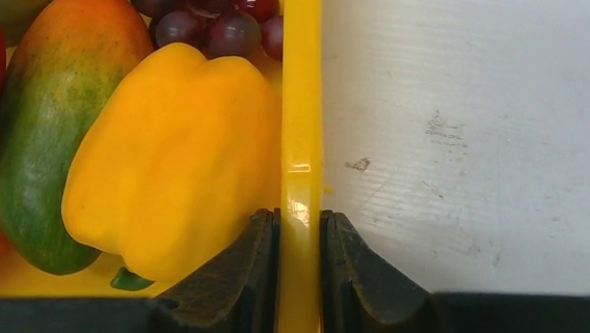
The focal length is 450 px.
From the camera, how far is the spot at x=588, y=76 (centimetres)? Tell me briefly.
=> The z-distance from the camera to the spot at x=588, y=76 is 18.0 cm.
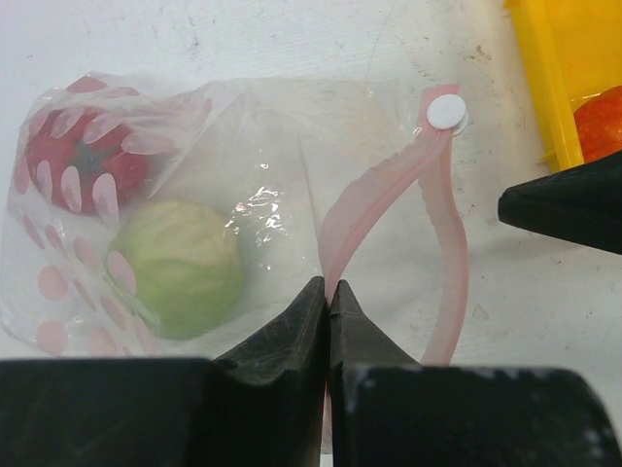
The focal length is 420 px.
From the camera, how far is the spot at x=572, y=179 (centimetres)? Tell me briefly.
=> The z-distance from the camera to the spot at x=572, y=179 is 13.5 cm.
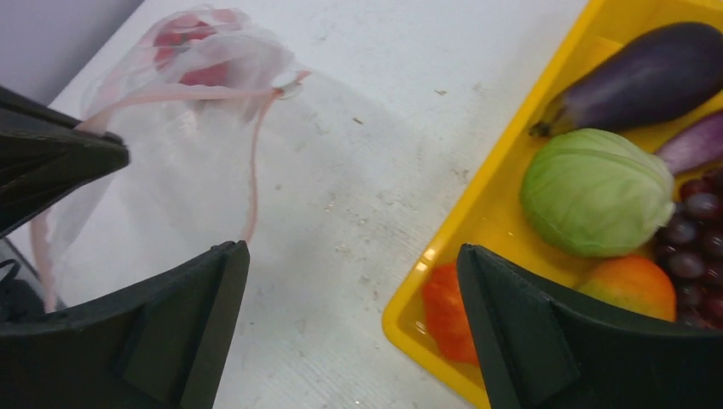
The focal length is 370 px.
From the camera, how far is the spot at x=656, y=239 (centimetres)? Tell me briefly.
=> The z-distance from the camera to the spot at x=656, y=239 is 29.3 cm.
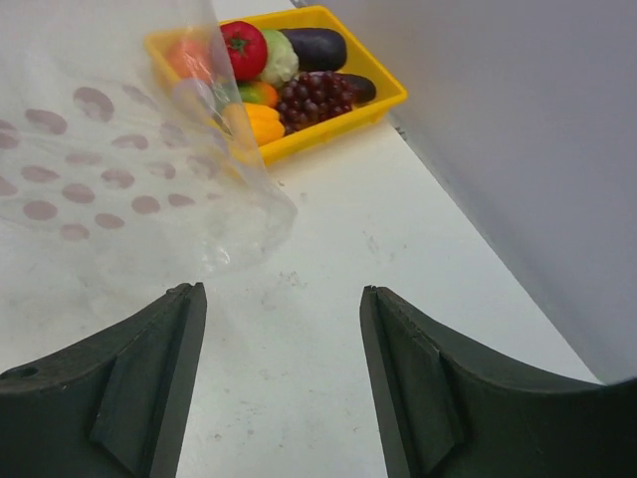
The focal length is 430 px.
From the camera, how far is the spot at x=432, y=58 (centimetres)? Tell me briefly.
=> The z-distance from the camera to the spot at x=432, y=58 is 73.2 cm.
